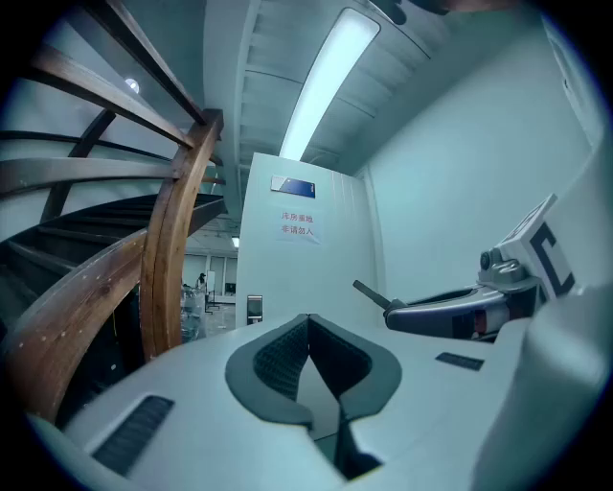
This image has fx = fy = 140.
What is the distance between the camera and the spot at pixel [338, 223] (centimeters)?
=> approx. 92.4 centimeters
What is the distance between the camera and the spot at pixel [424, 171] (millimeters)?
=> approx. 635 millimeters
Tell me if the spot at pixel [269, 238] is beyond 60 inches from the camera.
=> no
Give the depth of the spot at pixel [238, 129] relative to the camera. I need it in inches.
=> approx. 42.3 inches
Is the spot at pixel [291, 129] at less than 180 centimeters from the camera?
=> yes
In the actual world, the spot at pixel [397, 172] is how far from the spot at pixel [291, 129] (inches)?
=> approx. 31.2 inches
